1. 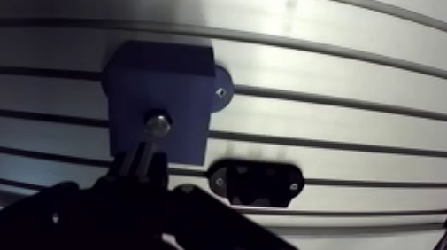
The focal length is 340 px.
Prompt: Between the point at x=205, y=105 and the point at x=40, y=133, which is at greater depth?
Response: The point at x=40, y=133, I'd say.

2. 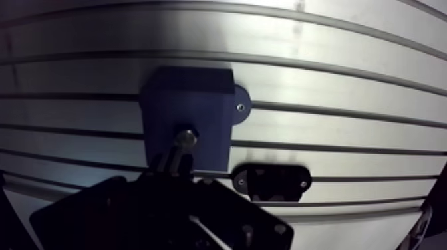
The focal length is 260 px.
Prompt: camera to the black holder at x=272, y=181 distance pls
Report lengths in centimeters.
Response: Looks like 30.1 cm.

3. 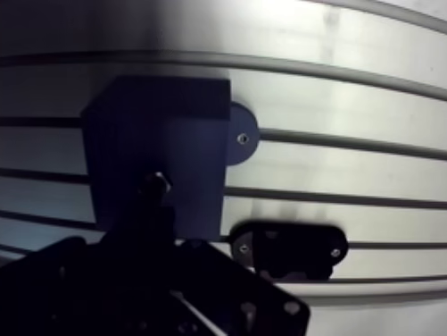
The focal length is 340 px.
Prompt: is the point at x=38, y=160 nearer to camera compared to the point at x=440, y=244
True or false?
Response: true

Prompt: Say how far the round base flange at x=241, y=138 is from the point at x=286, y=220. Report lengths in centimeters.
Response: Roughly 8.6 cm.

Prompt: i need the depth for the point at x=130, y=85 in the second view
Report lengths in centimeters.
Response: It's roughly 26.0 cm from the lens.

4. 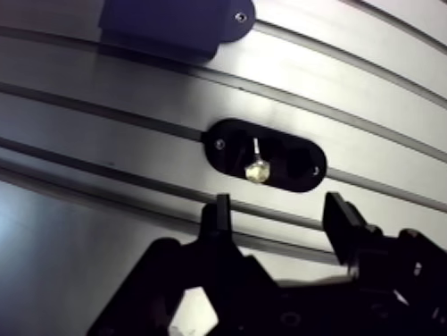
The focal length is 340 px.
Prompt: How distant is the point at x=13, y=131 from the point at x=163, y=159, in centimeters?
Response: I'd say 14.3 cm.

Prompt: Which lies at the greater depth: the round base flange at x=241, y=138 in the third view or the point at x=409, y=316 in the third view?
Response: I'd go with the point at x=409, y=316 in the third view.

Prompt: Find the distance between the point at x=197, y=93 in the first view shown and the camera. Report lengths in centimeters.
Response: The point at x=197, y=93 in the first view shown sits about 23.2 cm away.

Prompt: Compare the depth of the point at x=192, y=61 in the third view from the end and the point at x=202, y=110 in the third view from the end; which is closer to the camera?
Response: The point at x=202, y=110 in the third view from the end is in front.

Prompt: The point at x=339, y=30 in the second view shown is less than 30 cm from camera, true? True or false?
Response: true

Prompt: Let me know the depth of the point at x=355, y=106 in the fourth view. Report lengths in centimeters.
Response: I'd say 27.6 cm.

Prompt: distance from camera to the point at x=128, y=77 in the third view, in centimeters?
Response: 21.2 cm or so.

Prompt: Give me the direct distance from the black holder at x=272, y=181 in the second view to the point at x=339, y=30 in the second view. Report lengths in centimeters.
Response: The distance is about 18.9 cm.

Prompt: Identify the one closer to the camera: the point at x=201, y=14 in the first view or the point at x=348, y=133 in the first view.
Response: The point at x=201, y=14 in the first view sits closer.

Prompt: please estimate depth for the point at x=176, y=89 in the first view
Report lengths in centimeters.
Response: Its depth is about 23.0 cm.

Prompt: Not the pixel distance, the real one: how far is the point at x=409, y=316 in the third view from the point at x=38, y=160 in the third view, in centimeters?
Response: I'd say 42.3 cm.

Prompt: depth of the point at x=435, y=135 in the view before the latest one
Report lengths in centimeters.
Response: I'd estimate 23.1 cm.

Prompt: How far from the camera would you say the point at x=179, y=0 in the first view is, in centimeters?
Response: It's 26.5 cm away.

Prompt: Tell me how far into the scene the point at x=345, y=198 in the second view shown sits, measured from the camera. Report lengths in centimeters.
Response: It's roughly 34.2 cm from the lens.

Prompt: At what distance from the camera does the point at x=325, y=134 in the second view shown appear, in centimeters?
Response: The point at x=325, y=134 in the second view shown sits about 28.7 cm away.

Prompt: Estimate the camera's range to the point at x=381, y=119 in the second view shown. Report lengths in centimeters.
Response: Roughly 27.8 cm.

